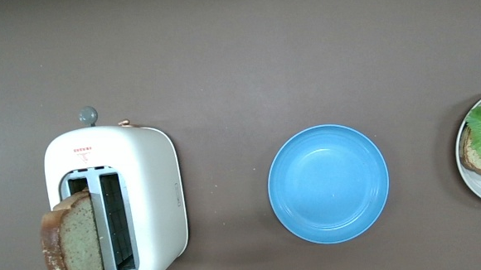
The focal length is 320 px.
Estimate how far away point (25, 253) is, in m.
0.586
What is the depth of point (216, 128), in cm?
54.8
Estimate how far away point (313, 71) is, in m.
0.532
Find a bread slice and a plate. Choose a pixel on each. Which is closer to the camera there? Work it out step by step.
Bread slice: at (70, 235), depth ≈ 35.7 cm
Plate: at (327, 177), depth ≈ 54.5 cm
Compare the depths: 35.7 < 54.5
Closer to the camera: bread slice
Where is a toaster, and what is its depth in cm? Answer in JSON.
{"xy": [125, 162], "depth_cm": 39.9}
